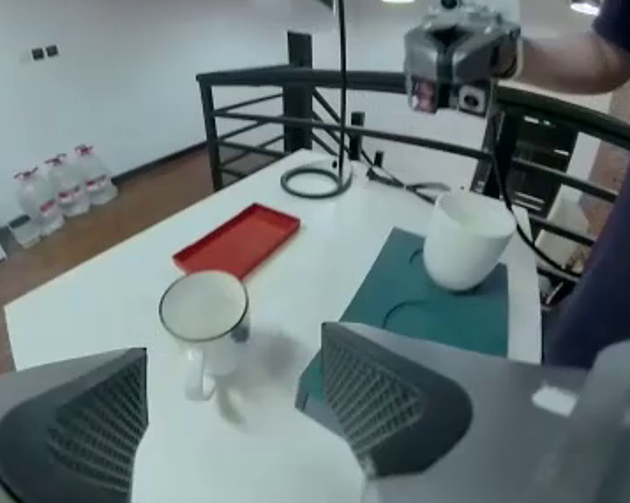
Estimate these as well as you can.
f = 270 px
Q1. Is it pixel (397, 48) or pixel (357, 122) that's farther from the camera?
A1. Pixel (397, 48).

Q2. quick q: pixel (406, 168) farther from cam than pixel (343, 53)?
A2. Yes.

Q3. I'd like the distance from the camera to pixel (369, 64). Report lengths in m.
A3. Approximately 4.44 m.

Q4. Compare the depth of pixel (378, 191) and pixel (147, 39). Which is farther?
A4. Pixel (147, 39).

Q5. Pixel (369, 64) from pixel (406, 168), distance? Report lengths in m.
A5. Approximately 2.29 m.

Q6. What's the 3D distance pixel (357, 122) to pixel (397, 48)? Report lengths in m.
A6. Approximately 2.31 m.

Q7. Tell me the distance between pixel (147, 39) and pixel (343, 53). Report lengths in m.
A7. Approximately 2.40 m.

